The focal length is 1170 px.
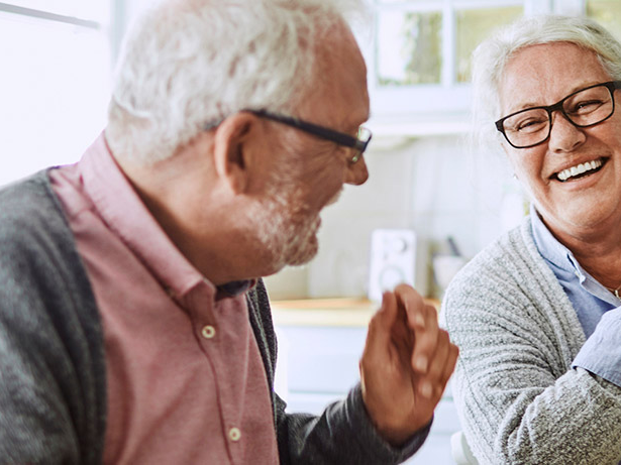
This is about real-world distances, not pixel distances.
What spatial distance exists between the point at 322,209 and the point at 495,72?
27.0 inches

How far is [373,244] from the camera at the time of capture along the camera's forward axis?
3.45 m

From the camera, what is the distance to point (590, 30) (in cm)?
153

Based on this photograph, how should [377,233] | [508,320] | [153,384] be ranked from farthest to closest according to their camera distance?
[377,233] → [508,320] → [153,384]

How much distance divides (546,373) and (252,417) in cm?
53

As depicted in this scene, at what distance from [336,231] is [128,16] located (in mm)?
887

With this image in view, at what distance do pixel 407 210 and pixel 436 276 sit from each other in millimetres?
258

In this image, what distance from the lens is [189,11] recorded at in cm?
85

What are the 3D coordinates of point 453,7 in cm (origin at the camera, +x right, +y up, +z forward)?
(38, 60, 313)

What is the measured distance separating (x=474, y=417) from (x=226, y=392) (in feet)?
1.86

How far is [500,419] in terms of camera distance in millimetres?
1339

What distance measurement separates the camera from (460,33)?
312 cm

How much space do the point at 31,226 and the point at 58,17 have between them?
7.77 feet

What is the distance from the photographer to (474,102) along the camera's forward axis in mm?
1627

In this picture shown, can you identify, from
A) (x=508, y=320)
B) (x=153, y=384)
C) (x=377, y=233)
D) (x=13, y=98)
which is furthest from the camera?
(x=377, y=233)

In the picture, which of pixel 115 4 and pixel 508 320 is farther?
pixel 115 4

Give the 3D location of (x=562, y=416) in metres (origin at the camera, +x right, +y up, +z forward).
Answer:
(0.28, -0.20, 1.27)

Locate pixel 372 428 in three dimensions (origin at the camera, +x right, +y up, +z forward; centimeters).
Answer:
(6, -18, 108)

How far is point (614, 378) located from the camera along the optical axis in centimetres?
125

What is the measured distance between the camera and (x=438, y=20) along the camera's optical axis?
3.15 metres

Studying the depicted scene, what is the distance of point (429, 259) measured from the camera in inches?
136

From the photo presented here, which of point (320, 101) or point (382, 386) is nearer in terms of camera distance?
point (320, 101)

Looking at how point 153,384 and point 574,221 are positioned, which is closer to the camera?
point 153,384
